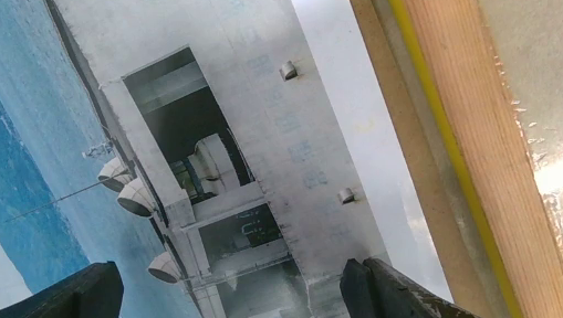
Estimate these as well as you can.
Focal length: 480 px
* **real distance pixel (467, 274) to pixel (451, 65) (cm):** 6
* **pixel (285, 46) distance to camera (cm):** 13
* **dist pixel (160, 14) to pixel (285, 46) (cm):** 4
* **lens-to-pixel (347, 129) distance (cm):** 14
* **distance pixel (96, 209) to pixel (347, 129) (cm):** 8
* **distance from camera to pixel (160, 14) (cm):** 14
